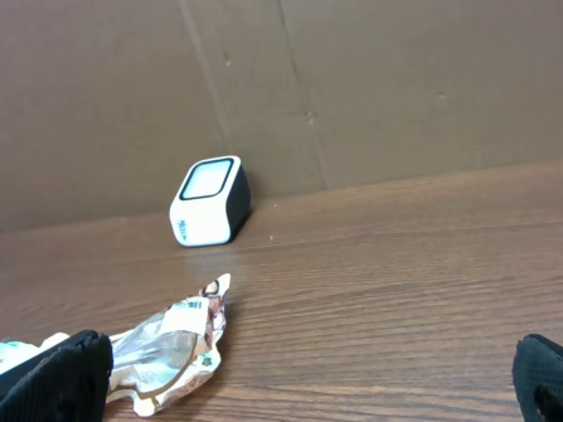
Q1. What is the distance between the camera and the scanner at pixel (x=210, y=202) (cm)? Number only.
A1. 57.0

Q2. What is the distance between the camera and the spot at (x=548, y=310) (cm)? Number only.
A2. 31.5

Q3. What is the distance between the camera and the spot at (x=195, y=292) (cm)? Number only.
A3. 49.2

Q4. What is the distance between the camera and the spot at (x=314, y=343) (cm)? Number only.
A4. 36.3

Q5. What is the distance between the camera and the spot at (x=474, y=344) (cm)? Number only.
A5. 30.9

Q6. What is the distance between the camera and the spot at (x=295, y=187) (cm)? Number only.
A6. 68.1

Q7. what is distance of the spot at (x=189, y=69) to the camera
I need it in cm. Number only.
A7. 63.6

